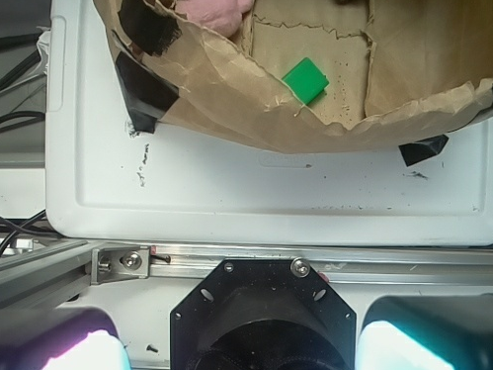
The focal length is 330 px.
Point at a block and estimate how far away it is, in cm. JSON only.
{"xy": [306, 78], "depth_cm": 26.9}
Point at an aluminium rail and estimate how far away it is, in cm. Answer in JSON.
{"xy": [327, 265], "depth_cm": 28.6}
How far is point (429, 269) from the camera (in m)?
0.286
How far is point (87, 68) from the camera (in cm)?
28.8
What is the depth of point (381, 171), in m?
0.289
